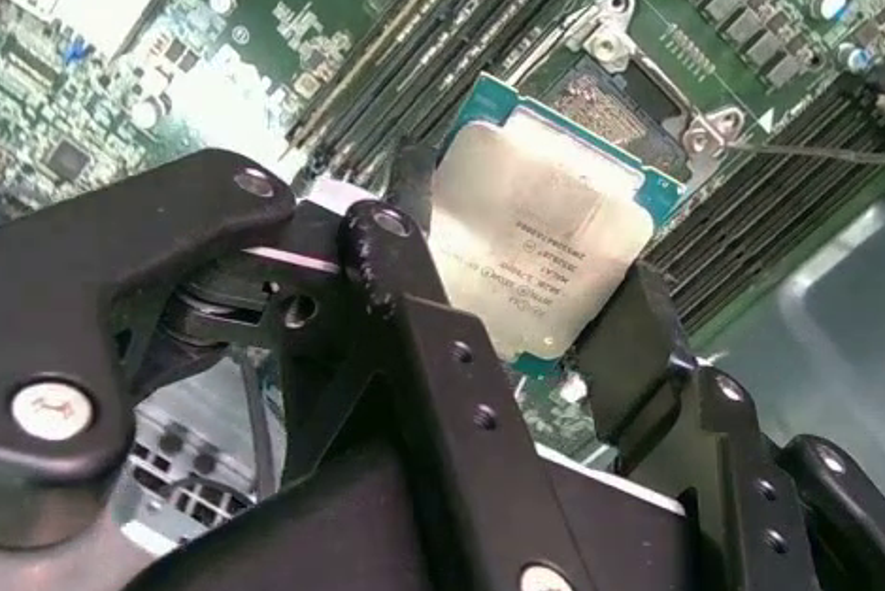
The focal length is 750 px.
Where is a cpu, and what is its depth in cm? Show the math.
Position in the image: (548, 231)
Endpoints: (434, 176), (617, 285)
Span in the image = √((617 − 434)² + (285 − 176)²) = 213 px
Physical span ≈ 4.2 cm
Depth = focal length × physical span ÷ span in the image = 750 × 4.2 ÷ 213 = 14.8 cm
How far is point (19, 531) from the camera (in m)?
0.06
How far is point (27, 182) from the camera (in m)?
0.26
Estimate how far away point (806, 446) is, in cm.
11.3
